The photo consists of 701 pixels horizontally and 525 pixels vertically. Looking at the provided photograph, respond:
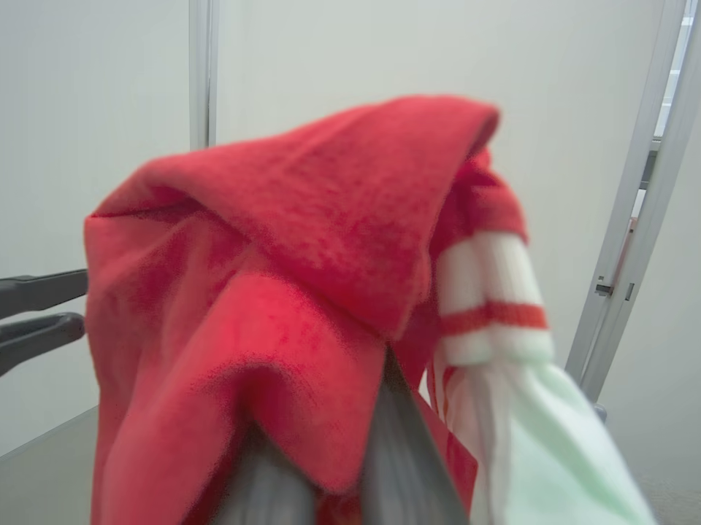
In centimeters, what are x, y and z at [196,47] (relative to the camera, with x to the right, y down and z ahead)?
(-37.8, -52.9, 83.8)

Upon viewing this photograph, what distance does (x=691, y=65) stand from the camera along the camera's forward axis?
0.604 m

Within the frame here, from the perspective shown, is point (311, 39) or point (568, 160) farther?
point (311, 39)

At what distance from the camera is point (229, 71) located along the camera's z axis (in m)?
0.926

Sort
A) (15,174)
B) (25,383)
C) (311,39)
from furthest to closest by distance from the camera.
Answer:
(311,39) → (25,383) → (15,174)

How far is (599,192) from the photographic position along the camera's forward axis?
693 millimetres

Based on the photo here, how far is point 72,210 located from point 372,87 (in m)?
0.665

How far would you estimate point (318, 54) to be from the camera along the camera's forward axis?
833 millimetres

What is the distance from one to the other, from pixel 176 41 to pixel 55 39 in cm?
27.7

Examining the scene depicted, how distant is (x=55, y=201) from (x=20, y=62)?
0.227 meters

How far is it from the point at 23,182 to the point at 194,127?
0.412 metres

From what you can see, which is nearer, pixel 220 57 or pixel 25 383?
pixel 25 383

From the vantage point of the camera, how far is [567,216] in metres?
0.720

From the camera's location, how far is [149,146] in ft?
2.472

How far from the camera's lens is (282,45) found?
0.859 metres

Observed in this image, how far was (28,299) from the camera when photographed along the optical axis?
154 millimetres

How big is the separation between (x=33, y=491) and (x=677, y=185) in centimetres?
131.7

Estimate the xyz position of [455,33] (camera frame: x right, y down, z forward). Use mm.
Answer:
(211, -463, 726)

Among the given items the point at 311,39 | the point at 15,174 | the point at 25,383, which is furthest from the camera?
the point at 311,39

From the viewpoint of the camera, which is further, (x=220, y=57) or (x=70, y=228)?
(x=220, y=57)

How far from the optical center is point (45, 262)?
1.966ft

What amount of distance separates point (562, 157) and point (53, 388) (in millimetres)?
1108

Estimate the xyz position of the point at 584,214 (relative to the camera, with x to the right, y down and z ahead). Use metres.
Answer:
(0.446, -0.093, 0.708)
